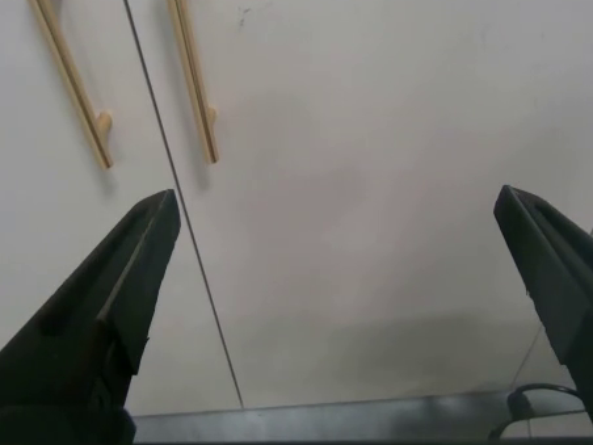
A string stretched from the spot at (232,257) to the spot at (552,188) would measure 11.8 in.
Straight-line distance, the spot at (446,360) to the spot at (407,310): 5.4 in.
The vector from the spot at (369,288) to the spot at (546,50) has a length of 10.5 in.
Looking through the camera, the spot at (446,360) is about 22.0 in away.
The photo places the spot at (273,225) at a depth of 15.0 in.
